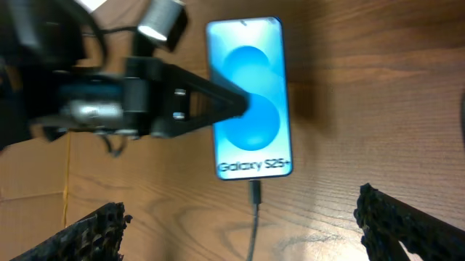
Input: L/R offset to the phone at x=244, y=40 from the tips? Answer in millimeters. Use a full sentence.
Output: In the left-right direction, the phone is displaced from the claw by 13mm right.
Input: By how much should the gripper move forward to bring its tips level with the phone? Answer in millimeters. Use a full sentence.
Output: Projected onto the approach axis, the distance from the fingertips to the phone comes to 179mm.
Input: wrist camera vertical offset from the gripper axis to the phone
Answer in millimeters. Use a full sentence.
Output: For the arm to point straight at the phone, its up/down shift in the gripper's own frame is 55mm up.
